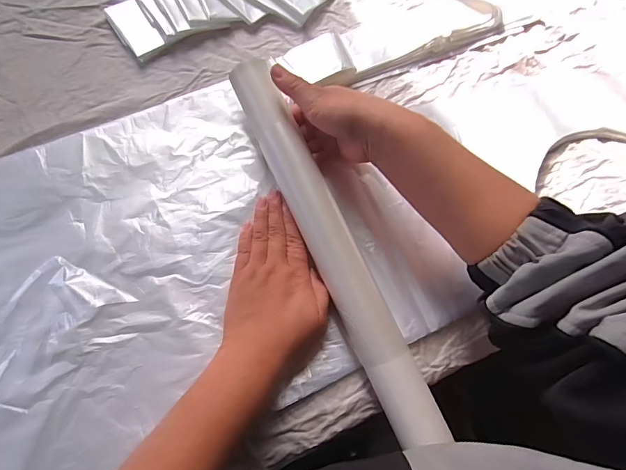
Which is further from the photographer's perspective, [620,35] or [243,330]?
[620,35]

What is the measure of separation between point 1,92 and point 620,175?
647 millimetres

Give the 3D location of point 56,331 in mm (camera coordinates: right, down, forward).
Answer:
(-214, 80, 312)

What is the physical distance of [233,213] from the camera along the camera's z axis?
0.365 meters

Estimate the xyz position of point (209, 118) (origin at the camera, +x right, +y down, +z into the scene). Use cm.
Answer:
(-10.8, -12.0, 38.9)

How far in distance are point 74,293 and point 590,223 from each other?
388 millimetres

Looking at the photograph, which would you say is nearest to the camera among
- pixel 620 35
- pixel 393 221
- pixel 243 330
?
pixel 243 330

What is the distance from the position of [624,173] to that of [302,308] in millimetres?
360

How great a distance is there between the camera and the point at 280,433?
1.060 feet

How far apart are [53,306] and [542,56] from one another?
566 millimetres

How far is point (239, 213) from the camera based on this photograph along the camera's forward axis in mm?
366

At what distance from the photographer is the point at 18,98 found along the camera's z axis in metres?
0.380

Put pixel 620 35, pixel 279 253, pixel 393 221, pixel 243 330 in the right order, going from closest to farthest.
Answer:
pixel 243 330 < pixel 279 253 < pixel 393 221 < pixel 620 35

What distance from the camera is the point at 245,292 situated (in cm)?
32.4

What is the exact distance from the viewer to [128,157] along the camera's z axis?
14.39 inches

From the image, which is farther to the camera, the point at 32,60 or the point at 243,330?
the point at 32,60

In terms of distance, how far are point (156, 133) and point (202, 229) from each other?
4.52 inches

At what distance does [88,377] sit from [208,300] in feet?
0.366

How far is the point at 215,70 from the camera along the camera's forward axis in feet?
1.353

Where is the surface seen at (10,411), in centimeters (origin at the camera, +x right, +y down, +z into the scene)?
(-23.5, 13.7, 29.2)

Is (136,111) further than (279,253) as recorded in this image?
Yes

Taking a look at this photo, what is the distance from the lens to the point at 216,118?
1.279 ft

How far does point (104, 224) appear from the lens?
0.342m
